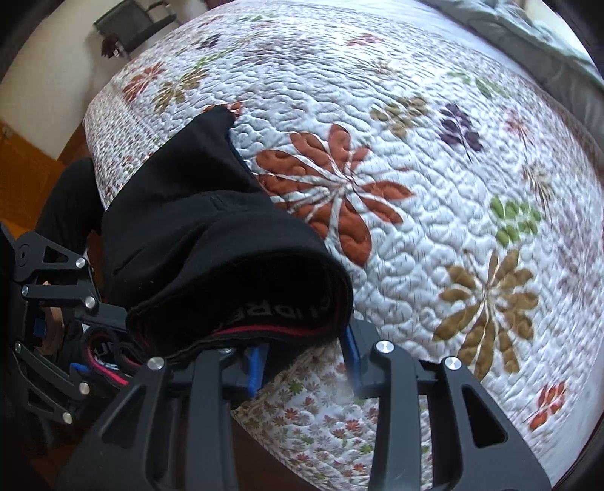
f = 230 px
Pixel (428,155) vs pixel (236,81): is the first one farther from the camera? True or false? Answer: false
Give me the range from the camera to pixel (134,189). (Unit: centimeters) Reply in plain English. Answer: The range from the camera to pixel (134,189) is 22.5 cm.
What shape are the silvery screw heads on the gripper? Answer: Round
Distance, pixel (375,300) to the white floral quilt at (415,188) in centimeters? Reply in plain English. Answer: The direct distance between pixel (375,300) and the white floral quilt at (415,188) works out to 11.5 cm.
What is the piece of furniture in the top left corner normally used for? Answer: Sitting on
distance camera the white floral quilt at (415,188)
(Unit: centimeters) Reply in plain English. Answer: The distance from the camera to the white floral quilt at (415,188) is 20.4 cm.
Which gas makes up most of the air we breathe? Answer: Nitrogen
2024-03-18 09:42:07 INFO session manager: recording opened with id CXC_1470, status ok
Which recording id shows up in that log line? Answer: The recording id in the log line is CXC_1470.
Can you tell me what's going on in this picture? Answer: Black gripper jaws are holding a dark piece of fabric over a bed covered with a white floral quilt, with a chair in the background.
